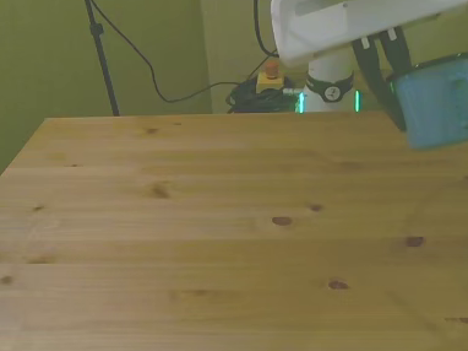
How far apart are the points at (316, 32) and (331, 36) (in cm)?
1.5
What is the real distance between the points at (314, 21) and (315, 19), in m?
0.003
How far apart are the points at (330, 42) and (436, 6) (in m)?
0.112
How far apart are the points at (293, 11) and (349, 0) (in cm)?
5.7
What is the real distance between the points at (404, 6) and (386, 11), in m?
0.018
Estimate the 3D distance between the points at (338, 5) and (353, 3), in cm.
1.5
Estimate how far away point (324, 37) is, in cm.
48.2
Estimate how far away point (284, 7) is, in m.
0.489
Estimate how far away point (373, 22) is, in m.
0.477
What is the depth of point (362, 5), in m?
0.479
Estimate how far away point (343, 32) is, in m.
0.481
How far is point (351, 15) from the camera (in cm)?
47.9
